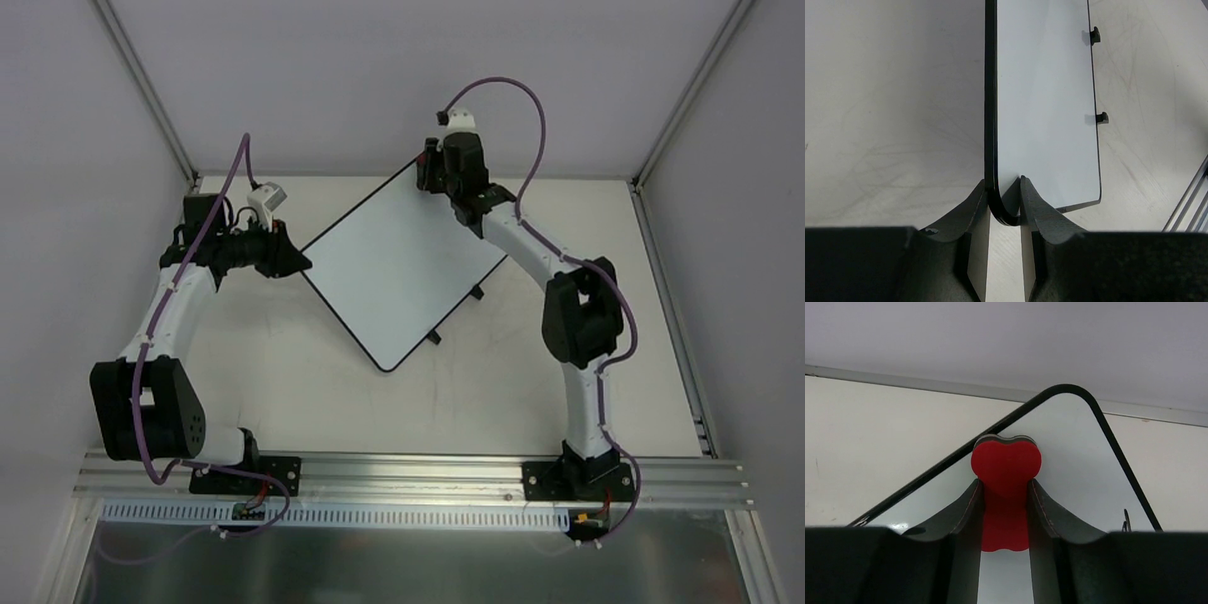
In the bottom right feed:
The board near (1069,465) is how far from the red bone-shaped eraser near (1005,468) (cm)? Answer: 5.7cm
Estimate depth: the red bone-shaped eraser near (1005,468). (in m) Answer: 0.138m
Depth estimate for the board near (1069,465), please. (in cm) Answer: 17.3cm
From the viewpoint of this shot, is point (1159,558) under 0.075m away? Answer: Yes
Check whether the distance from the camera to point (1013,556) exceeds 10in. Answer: No
